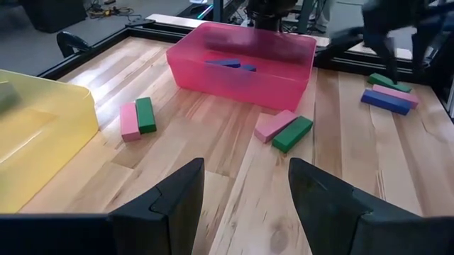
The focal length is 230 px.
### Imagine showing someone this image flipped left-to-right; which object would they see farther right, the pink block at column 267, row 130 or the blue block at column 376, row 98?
The pink block

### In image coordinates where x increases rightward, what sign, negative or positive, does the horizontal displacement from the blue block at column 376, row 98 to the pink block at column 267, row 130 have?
Negative

